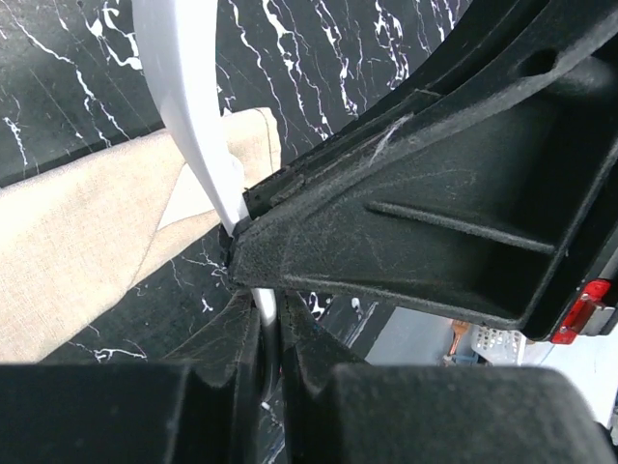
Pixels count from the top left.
Pixel 203,135 and pixel 148,225: which of them is farther from the lens? pixel 148,225
which is deeper pixel 71,177 or pixel 383,47 pixel 383,47
Where along the depth axis is pixel 528,153, counting from the camera? about 10.8 cm
Let me know the depth of pixel 583,319. about 11.0 cm
